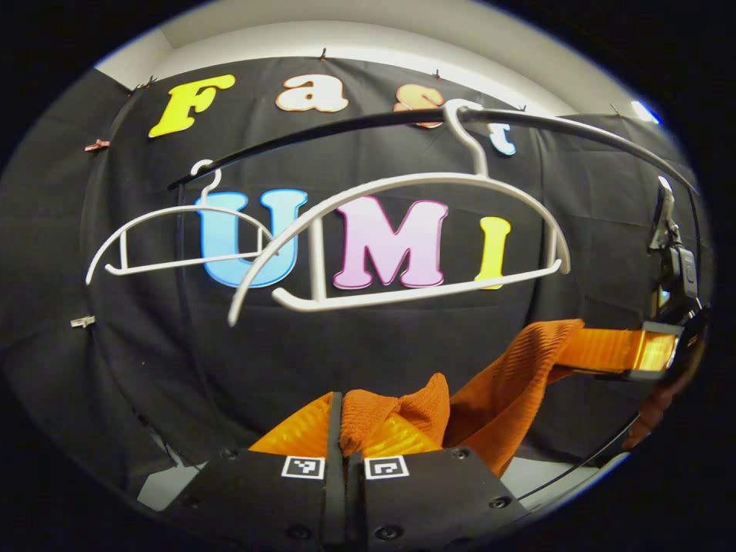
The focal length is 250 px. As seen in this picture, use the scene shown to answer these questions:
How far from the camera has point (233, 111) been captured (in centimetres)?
53.2

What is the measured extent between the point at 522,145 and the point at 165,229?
4.816ft

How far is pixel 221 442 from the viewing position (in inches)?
27.70

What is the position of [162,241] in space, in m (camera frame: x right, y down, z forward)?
(-0.604, -0.124, 0.534)

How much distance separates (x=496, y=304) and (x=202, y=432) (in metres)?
1.390

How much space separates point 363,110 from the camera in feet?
2.140

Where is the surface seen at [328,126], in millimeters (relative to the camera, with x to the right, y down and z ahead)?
(-37, -179, 211)

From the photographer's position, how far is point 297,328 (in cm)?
67.4

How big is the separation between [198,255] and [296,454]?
2.300 ft

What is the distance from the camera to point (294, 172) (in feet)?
2.082

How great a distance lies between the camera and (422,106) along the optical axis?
2.280ft

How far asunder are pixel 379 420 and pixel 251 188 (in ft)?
2.336

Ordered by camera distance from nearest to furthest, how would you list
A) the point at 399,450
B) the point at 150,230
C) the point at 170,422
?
the point at 399,450, the point at 150,230, the point at 170,422

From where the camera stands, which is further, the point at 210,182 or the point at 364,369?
the point at 364,369

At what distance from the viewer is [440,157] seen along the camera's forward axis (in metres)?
0.740

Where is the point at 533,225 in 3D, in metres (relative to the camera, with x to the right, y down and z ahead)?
(0.734, -0.250, 0.877)

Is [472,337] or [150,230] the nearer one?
[150,230]

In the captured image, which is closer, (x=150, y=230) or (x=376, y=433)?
(x=376, y=433)

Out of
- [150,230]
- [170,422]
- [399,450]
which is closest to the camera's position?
[399,450]

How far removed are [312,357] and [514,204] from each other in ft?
3.251

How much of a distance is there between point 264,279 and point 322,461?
25.29 inches

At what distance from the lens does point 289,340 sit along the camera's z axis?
675mm

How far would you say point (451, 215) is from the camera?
76.3cm
